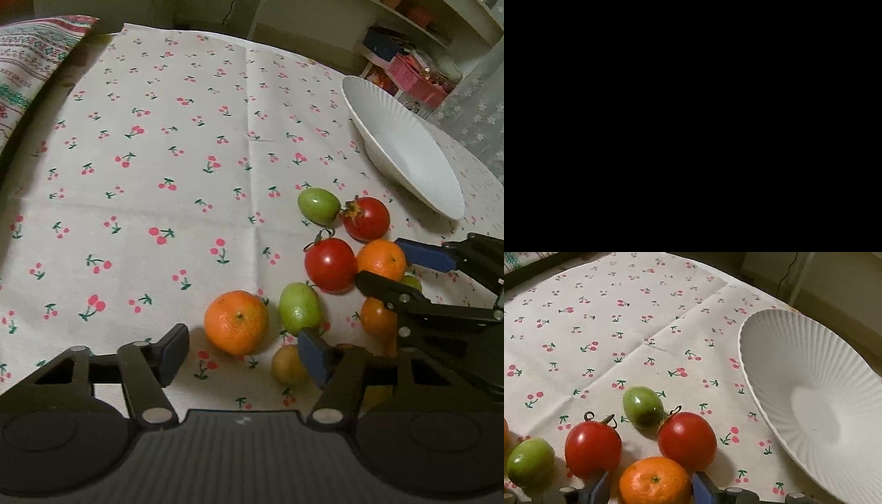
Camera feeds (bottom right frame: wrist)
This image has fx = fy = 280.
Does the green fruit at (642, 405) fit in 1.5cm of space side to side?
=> No.
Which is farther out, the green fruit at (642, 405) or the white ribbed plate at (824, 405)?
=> The white ribbed plate.
